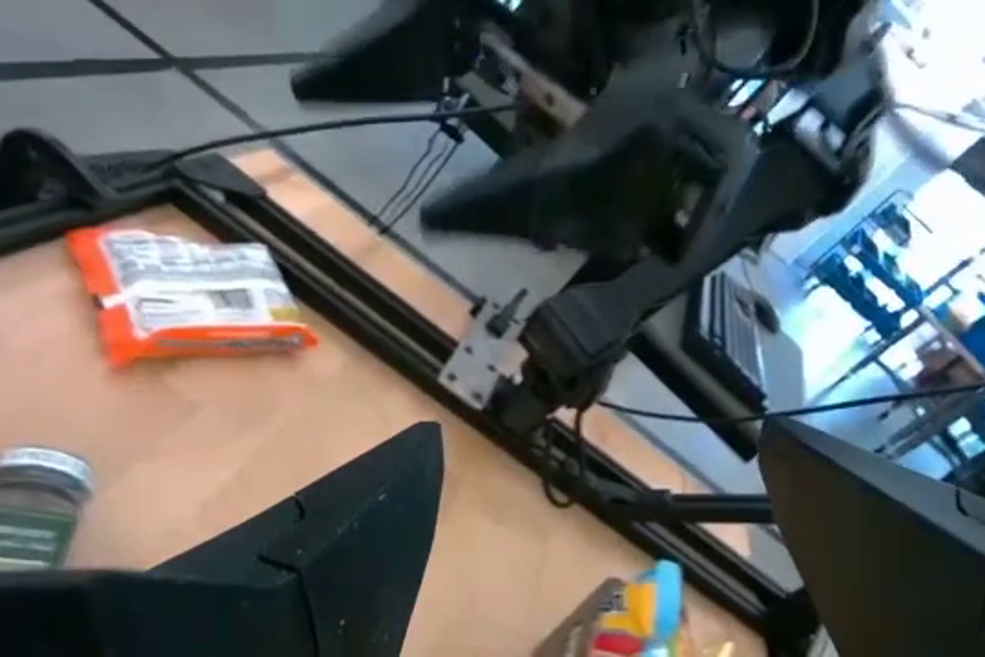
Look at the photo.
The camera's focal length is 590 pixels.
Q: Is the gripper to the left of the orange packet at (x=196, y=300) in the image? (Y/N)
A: N
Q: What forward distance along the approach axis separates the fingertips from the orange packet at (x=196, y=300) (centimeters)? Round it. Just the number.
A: 30
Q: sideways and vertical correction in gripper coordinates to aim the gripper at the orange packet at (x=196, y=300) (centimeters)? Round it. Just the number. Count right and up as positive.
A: [-26, -6]
